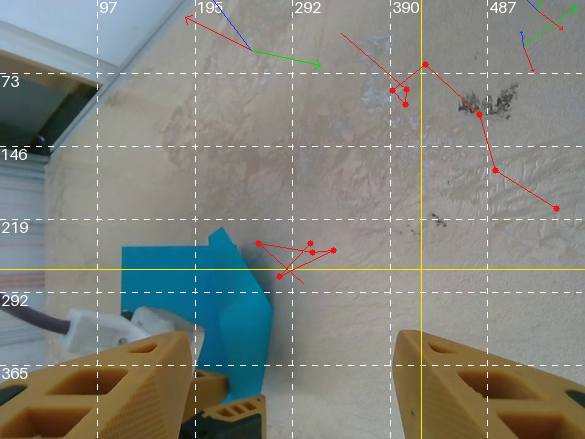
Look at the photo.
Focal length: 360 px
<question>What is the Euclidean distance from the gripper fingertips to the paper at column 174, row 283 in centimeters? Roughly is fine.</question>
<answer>24cm</answer>
